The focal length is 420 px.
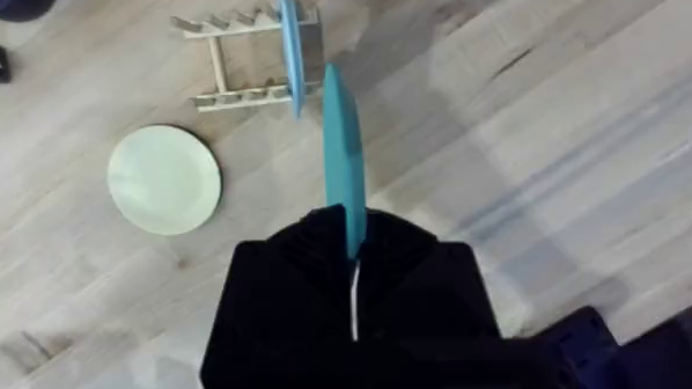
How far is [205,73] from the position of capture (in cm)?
41.9

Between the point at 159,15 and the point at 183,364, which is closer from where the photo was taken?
the point at 159,15

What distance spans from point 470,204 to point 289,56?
0.253m

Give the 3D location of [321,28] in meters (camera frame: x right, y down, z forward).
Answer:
(-0.024, -0.162, 0.409)

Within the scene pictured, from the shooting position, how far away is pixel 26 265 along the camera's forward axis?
46.8cm

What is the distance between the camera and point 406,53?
415mm

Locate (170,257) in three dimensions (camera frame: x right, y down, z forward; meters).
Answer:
(-0.192, 0.069, 0.466)

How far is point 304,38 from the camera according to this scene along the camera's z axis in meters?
0.410

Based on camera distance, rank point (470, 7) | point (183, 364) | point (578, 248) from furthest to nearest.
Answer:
point (183, 364) > point (578, 248) > point (470, 7)

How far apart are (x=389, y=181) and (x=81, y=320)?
0.381 m

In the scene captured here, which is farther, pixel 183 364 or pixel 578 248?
pixel 183 364

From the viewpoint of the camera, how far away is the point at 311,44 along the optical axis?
0.412m

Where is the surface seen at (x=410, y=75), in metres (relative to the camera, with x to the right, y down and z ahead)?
(0.064, -0.118, 0.420)

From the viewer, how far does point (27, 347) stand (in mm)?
492

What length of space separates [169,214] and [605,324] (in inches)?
19.48

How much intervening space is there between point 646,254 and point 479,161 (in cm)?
21.7

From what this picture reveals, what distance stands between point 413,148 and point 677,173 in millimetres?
281

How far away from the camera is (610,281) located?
1.551ft

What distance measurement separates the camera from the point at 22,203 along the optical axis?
45.0 centimetres

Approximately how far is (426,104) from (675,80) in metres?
0.251

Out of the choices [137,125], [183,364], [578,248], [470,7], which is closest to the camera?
[470,7]

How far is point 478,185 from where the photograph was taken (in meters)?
0.447

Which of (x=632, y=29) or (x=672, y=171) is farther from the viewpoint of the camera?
(x=672, y=171)
